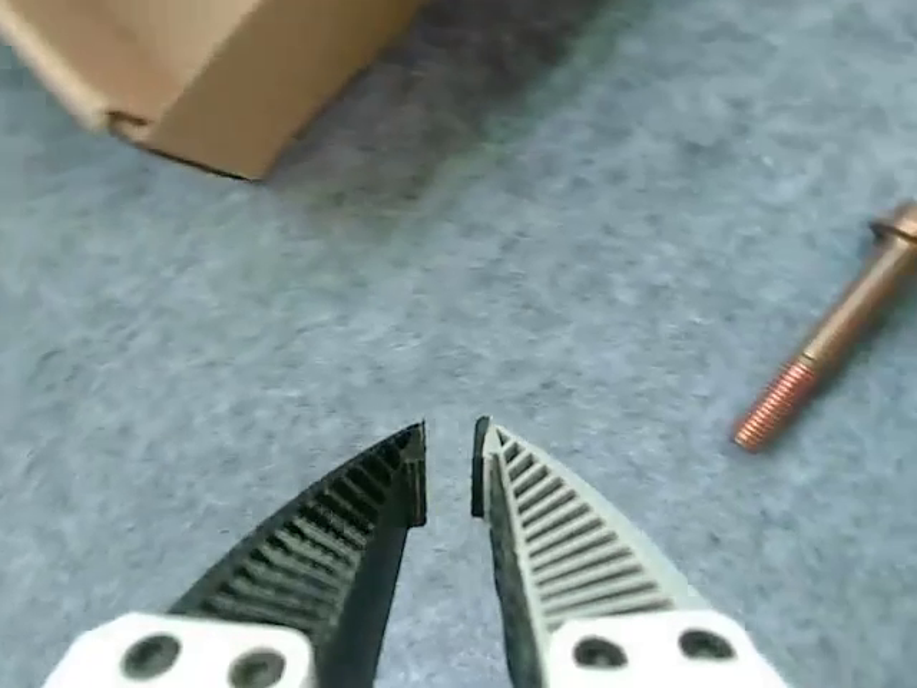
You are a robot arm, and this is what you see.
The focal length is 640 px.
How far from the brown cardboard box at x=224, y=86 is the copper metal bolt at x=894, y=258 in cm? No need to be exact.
16
